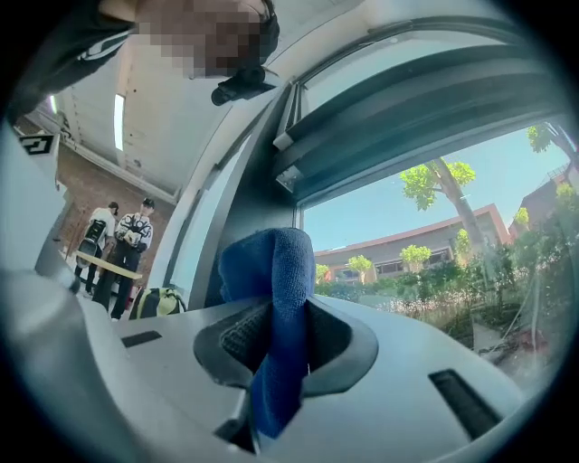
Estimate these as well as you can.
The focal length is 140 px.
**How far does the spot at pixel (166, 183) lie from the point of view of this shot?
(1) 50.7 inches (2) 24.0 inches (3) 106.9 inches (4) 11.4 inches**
3

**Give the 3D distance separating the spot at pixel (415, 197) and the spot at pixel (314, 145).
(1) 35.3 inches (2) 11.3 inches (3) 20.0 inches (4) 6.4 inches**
4

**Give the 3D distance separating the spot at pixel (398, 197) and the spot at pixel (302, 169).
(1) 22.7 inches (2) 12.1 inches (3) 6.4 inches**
3

